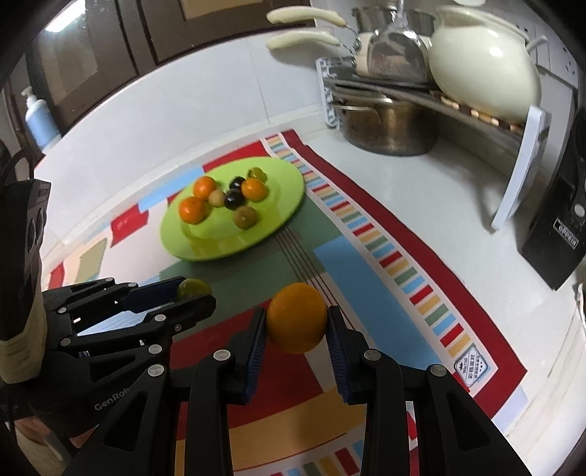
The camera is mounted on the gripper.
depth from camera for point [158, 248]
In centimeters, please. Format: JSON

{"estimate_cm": 29.5}

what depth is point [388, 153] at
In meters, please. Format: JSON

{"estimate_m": 0.335}

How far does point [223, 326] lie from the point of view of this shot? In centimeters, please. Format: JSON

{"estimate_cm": 20.1}

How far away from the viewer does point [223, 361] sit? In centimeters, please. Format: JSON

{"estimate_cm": 7.3}

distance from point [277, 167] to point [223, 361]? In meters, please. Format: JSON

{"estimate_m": 0.311}

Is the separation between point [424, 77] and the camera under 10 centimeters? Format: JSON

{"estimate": false}

